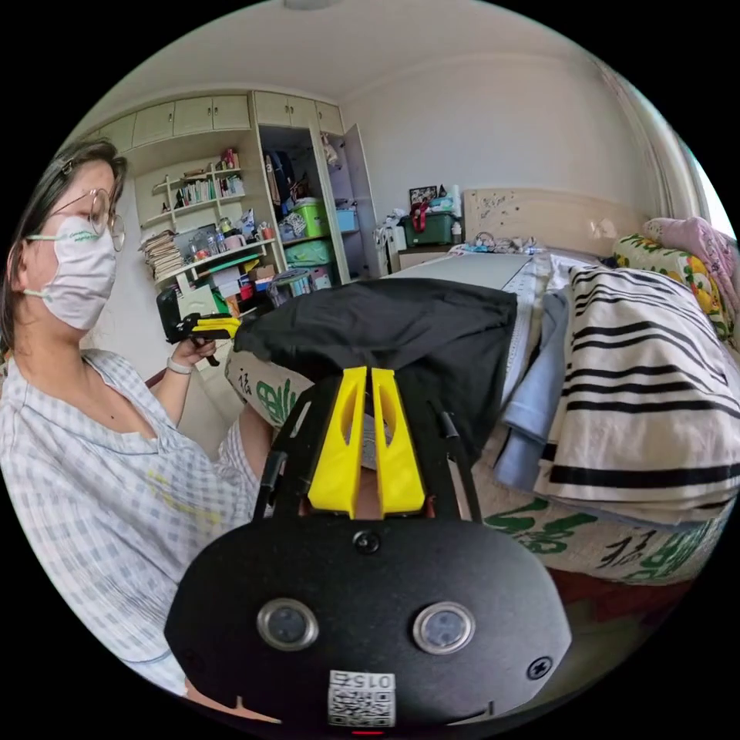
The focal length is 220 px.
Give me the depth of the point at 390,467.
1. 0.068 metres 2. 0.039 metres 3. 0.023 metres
1
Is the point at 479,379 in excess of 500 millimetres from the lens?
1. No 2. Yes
1
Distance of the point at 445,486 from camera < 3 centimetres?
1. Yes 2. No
2
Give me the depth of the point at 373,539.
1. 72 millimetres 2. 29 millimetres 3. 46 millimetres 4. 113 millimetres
3
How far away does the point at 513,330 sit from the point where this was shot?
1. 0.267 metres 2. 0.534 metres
1
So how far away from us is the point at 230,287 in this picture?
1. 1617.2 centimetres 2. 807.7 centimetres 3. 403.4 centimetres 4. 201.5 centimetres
4
